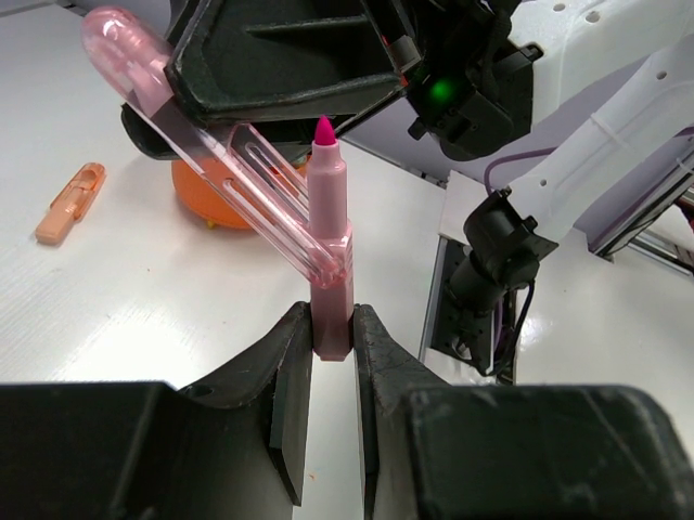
Which of pixel 283,362 and pixel 655,185 is the camera farther from?
=> Pixel 655,185
Which of pixel 330,150 and pixel 282,260 is the camera farther from?
=> Pixel 282,260
Which of pixel 345,119 and pixel 61,41 is the camera farther from?
=> Pixel 61,41
how far between pixel 330,150 and pixel 345,119
Answer in cm.
=> 6.1 centimeters
What's the camera depth reading for pixel 336,404 (cm)?
=> 4.1 centimeters
How far apart, point to point, are pixel 655,185 and pixel 336,404 (cm)?
=> 78.5 centimeters
